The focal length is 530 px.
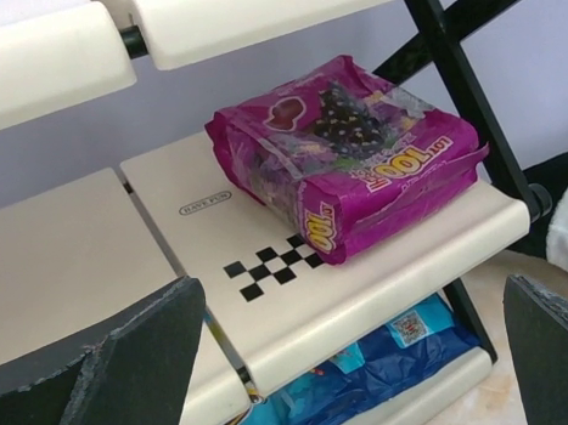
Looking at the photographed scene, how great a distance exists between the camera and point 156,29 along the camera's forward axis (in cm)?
16.6

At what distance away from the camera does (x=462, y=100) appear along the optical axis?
15.25 inches

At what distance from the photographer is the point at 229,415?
0.979ft

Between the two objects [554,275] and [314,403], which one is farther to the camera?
[554,275]

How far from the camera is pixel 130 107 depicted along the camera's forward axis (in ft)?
1.885

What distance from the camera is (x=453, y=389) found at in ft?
1.604

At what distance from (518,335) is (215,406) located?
0.672 feet

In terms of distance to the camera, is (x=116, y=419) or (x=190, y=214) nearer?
(x=116, y=419)

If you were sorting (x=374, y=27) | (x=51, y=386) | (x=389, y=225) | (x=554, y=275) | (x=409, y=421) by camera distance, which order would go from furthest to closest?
1. (x=554, y=275)
2. (x=374, y=27)
3. (x=409, y=421)
4. (x=389, y=225)
5. (x=51, y=386)

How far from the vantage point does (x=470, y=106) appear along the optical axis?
0.385 metres

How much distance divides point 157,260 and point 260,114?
12.6cm

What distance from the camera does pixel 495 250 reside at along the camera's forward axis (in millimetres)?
362

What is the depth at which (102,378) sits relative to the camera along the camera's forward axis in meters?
0.092

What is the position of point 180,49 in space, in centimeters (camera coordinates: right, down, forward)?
(-3.2, -5.1, 17.1)

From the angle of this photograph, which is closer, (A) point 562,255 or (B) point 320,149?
(B) point 320,149

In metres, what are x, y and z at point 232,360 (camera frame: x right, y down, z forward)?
(-0.029, 0.086, 0.309)

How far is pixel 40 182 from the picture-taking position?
62.0cm

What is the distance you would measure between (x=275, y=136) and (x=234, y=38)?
0.188 metres

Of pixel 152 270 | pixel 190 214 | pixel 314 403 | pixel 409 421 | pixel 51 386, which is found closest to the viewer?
pixel 51 386

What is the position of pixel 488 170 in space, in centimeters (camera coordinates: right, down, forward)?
(16.0, -3.3, 39.6)

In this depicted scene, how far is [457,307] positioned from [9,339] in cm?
38.8

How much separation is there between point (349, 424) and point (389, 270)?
0.205 m

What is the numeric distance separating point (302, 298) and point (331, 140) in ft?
0.378
